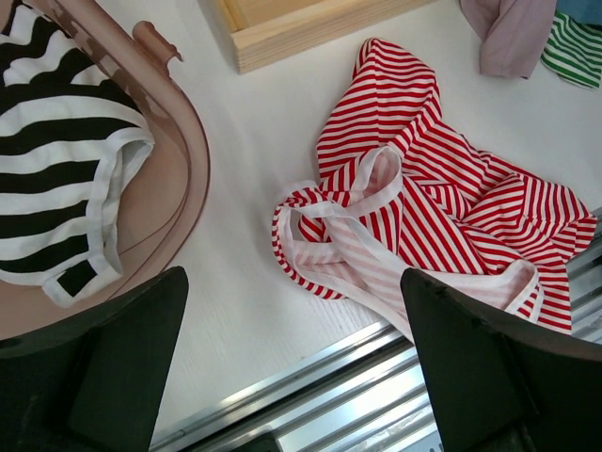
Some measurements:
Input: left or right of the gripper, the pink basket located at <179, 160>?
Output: left
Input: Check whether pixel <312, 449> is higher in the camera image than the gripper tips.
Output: no
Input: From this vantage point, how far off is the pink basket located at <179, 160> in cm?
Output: 35.6
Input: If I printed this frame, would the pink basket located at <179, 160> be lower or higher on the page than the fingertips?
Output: higher
